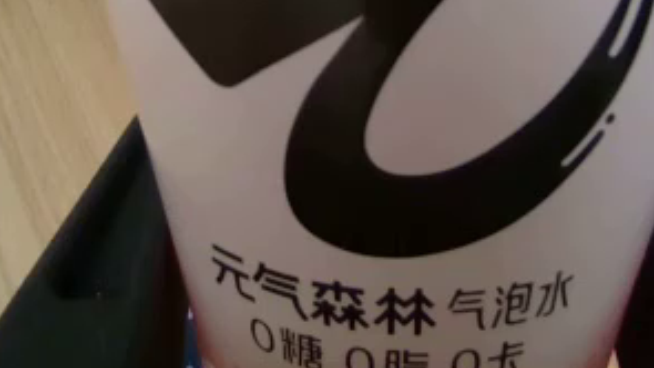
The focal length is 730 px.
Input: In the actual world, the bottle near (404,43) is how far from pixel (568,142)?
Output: ~19 mm.
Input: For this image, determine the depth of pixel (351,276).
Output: ~74 mm.
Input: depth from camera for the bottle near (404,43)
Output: ~59 mm.
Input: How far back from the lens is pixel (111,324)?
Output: ~76 mm.
